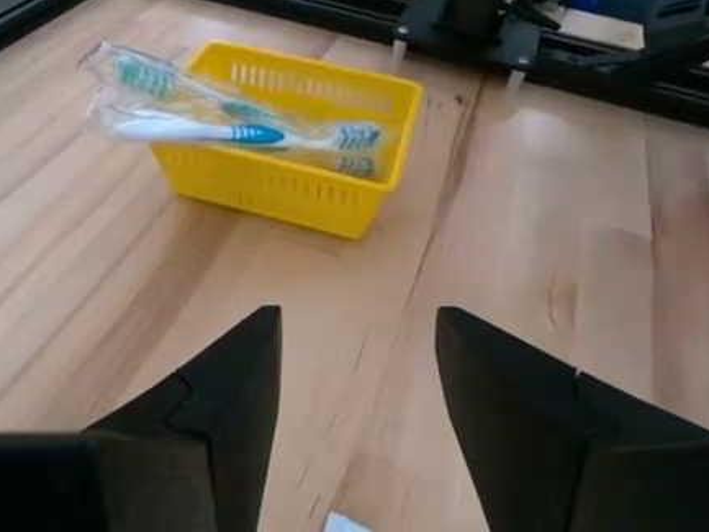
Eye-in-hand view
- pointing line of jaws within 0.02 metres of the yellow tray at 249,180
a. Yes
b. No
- b
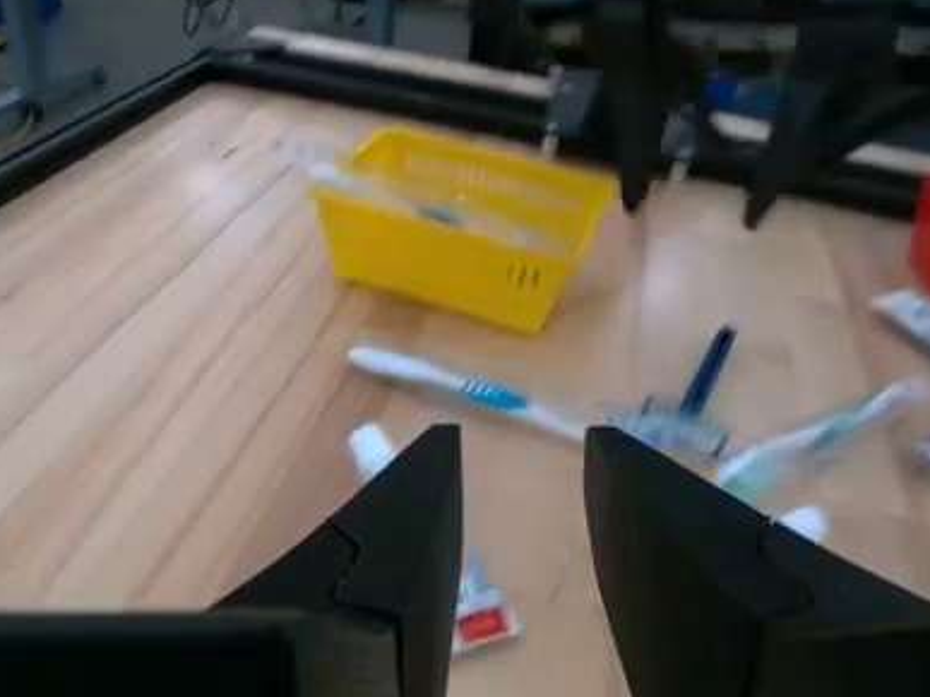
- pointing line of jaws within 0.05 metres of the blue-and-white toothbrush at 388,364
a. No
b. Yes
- a
